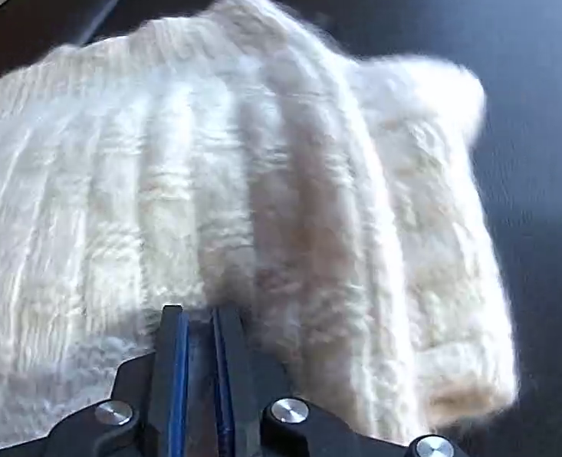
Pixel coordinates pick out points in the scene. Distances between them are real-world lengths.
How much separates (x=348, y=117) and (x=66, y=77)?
0.16 m

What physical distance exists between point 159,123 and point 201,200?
0.04 meters

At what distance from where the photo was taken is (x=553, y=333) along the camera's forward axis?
0.14m

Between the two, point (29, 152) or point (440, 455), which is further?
point (29, 152)

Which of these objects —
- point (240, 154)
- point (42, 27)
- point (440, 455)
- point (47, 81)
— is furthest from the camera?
point (42, 27)

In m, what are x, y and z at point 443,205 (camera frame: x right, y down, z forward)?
(0.048, -0.006, 0.132)

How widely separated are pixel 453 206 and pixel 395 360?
0.05m

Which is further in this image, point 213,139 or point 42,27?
point 42,27

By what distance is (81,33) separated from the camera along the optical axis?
336 millimetres

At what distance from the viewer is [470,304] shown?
121mm

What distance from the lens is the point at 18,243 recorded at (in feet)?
0.47

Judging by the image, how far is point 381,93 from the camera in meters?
0.16

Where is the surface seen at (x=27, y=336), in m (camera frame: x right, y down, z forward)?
(-0.075, 0.034, 0.126)

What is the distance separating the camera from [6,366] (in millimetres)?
123

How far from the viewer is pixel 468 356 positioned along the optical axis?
11.6 cm

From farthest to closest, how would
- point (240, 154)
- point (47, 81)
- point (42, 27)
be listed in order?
point (42, 27), point (47, 81), point (240, 154)

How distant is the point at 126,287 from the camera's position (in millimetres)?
132

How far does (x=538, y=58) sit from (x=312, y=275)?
0.654ft

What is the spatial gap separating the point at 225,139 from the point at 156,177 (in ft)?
0.09

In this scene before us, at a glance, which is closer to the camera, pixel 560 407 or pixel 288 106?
pixel 560 407

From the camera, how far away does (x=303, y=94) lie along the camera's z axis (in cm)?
15.8

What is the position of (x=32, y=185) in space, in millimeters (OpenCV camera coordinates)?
(-92, -15, 159)

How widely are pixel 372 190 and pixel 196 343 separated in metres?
0.06
